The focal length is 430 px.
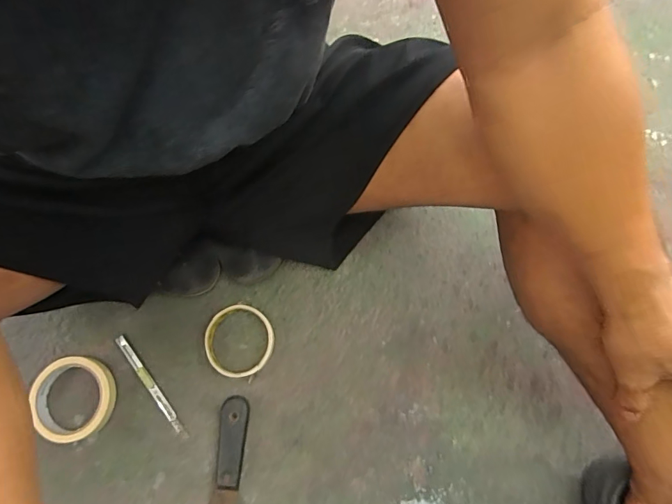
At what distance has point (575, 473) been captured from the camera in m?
0.500

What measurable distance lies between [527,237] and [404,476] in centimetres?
29.8

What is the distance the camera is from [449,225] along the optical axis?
573 mm

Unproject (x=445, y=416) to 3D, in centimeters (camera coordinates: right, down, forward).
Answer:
(12.7, 19.2, 51.1)

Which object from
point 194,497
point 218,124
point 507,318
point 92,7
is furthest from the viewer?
point 507,318

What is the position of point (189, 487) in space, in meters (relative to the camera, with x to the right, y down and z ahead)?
(-0.169, 0.270, 0.483)

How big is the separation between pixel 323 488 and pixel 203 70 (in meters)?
0.448

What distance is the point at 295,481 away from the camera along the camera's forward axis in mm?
490

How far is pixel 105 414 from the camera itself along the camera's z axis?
1.605 ft

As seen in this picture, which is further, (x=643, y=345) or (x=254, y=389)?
(x=254, y=389)

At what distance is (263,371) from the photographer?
52.2 cm

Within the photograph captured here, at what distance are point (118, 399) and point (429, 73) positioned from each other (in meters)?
0.499

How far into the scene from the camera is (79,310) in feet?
1.759

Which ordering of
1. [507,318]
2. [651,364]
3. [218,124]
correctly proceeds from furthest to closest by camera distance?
[507,318], [651,364], [218,124]

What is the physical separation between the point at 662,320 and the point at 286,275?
375 mm

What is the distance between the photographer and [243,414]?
496 mm

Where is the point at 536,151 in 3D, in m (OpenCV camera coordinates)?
(0.135, -0.068, 0.301)

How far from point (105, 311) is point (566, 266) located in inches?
20.55

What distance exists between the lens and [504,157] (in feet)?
1.049

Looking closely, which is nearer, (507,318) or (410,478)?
(410,478)

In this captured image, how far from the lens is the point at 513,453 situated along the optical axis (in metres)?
0.502

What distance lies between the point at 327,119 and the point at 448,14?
15.5 centimetres

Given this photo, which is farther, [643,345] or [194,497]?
[194,497]
